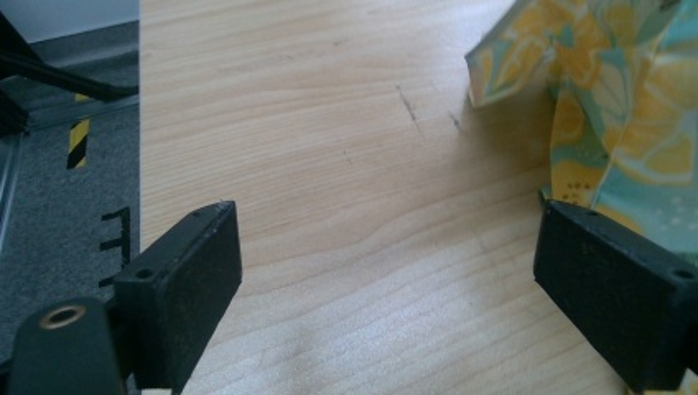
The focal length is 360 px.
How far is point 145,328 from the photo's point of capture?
0.207 feet

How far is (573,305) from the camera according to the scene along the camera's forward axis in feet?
0.280

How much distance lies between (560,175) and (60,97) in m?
1.426

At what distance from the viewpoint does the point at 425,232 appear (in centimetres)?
16.2

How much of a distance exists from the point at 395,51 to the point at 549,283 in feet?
0.598

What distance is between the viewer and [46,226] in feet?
2.878

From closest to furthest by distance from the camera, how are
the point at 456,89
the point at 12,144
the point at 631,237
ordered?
the point at 631,237, the point at 456,89, the point at 12,144

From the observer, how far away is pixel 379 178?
18.0 centimetres

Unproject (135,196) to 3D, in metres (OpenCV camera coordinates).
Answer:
(-0.544, -0.003, 0.906)

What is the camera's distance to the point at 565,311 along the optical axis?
8.9cm

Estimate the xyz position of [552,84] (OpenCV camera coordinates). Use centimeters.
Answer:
(11.6, -6.5, 20.3)

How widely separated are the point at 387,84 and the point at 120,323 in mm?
189

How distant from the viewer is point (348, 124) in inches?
7.87

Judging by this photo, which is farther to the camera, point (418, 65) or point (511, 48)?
point (418, 65)

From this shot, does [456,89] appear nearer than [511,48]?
No

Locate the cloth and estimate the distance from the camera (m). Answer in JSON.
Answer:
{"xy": [609, 99], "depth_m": 0.136}

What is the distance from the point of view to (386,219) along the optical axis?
167 mm

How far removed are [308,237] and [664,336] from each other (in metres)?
0.126
